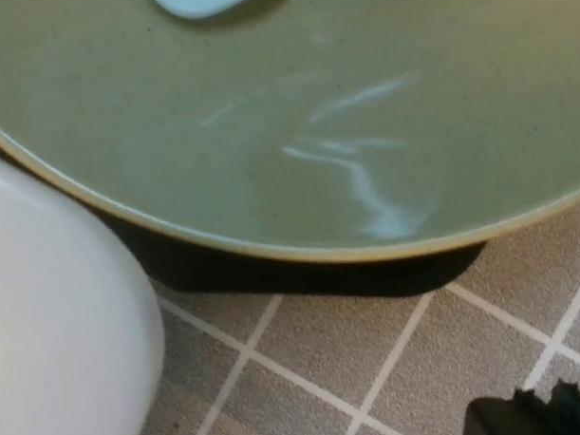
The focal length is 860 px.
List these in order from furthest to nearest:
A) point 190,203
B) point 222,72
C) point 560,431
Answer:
1. point 222,72
2. point 190,203
3. point 560,431

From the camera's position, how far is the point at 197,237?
0.619 ft

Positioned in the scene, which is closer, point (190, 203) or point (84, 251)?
point (84, 251)

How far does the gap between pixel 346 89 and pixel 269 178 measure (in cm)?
4.5

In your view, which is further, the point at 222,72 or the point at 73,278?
the point at 222,72

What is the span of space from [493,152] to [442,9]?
58 millimetres

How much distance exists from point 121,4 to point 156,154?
5.9 cm

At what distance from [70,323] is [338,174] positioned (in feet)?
0.38

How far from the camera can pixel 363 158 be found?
0.741 feet

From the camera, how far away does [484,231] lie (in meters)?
0.20

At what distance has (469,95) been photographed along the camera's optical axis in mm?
231

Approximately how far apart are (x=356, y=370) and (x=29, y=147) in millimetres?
131

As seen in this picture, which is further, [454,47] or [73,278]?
[454,47]

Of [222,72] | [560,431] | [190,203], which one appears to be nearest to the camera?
[560,431]

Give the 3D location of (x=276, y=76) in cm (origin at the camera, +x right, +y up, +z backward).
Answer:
(-0.4, 4.1, -25.4)

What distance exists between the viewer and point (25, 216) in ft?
0.39

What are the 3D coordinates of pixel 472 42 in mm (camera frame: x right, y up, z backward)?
(49, 48, -242)

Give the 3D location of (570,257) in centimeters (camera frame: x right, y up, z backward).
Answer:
(8.5, -1.3, -27.1)

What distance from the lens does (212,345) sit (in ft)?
0.86

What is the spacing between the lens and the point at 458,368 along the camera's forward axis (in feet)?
0.88

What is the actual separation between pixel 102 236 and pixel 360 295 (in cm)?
14.4

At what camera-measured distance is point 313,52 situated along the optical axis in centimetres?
25.8

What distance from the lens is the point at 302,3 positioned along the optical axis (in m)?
0.26
